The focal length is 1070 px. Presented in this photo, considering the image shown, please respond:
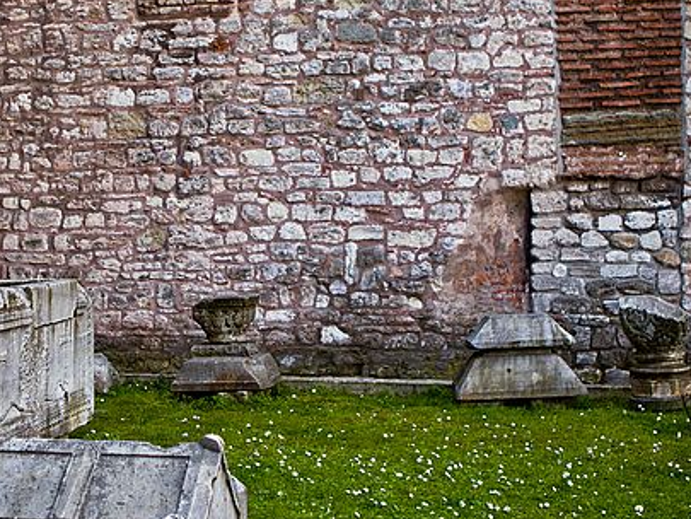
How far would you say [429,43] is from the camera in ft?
32.9

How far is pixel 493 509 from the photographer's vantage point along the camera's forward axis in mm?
5381

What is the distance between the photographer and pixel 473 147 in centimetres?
997

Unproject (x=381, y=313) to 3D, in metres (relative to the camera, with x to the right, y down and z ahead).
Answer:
(0.32, 0.50, 10.00)

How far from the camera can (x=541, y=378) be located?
875 centimetres

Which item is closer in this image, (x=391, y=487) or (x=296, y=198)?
(x=391, y=487)

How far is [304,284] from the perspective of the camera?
32.9 ft

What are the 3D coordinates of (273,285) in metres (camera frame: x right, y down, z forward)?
(-0.68, 0.25, 10.07)

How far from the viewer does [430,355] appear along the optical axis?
999 centimetres

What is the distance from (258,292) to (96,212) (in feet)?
5.79

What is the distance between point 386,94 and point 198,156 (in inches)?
72.4

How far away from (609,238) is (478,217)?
1145 millimetres

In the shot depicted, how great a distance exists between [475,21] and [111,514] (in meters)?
7.56

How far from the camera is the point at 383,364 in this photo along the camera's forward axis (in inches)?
393

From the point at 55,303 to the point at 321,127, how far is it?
380 cm

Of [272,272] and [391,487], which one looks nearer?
[391,487]

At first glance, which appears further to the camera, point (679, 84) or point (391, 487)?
point (679, 84)

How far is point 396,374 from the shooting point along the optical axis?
32.8ft

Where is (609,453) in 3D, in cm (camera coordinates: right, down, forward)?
(159, 118, 679)

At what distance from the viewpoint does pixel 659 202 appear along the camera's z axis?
388 inches

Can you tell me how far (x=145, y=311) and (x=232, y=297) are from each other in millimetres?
1313
